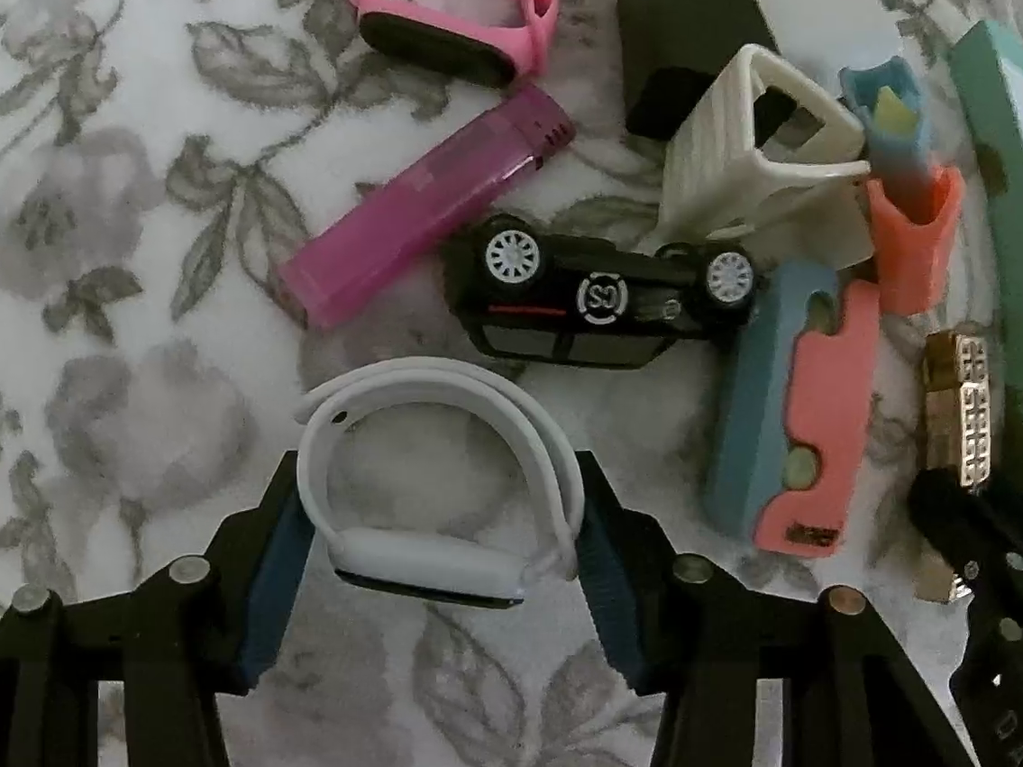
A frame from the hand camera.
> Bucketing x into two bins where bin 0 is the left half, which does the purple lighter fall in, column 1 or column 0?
column 0
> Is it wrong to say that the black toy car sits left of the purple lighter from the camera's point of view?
yes
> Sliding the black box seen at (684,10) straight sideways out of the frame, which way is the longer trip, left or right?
left
